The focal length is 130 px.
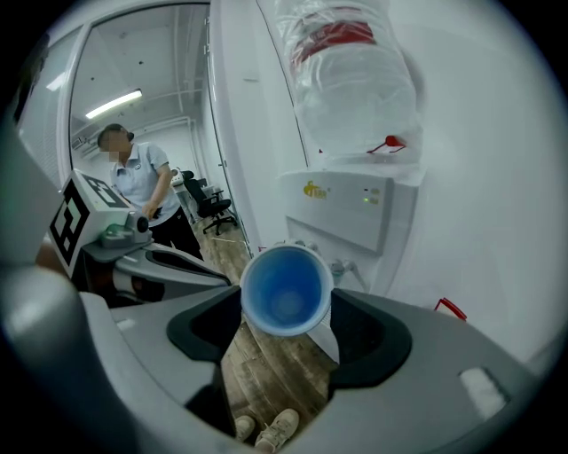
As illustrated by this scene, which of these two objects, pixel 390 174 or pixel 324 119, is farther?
pixel 324 119

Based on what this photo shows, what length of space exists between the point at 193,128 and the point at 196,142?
414mm

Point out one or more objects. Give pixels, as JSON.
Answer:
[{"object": "person", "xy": [143, 182]}]

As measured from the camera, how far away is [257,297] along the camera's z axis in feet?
0.327

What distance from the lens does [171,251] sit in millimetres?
128

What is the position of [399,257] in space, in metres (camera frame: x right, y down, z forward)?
(0.148, 0.043, 0.139)

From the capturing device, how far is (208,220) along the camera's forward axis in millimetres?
2747

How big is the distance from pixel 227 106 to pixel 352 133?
2.305 feet

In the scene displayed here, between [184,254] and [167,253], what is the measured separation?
20 mm

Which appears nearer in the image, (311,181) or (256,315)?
(256,315)

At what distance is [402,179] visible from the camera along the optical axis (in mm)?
114

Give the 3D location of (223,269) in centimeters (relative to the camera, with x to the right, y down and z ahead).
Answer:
(-64.5, 47.2, 128.6)

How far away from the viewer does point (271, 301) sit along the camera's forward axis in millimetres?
105

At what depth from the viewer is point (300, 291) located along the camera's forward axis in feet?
0.353

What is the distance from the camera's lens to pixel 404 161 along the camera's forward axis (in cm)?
17.2

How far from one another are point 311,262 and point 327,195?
13.0cm

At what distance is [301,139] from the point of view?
1.721 feet

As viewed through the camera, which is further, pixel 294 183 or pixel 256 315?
pixel 294 183
